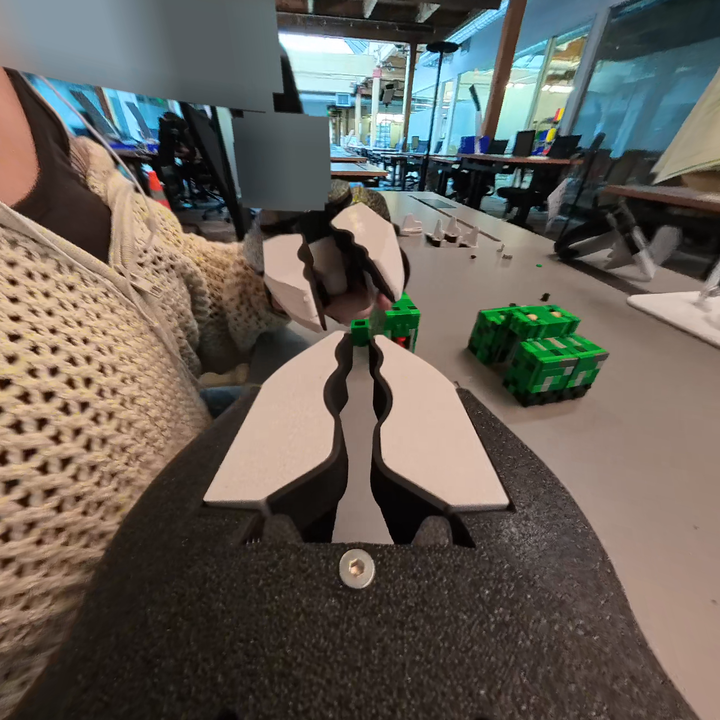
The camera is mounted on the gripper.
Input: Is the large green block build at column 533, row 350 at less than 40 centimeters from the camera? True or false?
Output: True
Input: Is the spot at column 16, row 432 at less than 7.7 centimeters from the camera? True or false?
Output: False
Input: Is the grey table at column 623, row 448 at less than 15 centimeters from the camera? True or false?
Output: False
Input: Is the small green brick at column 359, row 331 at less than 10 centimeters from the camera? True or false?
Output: False
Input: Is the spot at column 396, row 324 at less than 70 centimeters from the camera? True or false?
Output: True
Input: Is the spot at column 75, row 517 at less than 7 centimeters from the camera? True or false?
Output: False
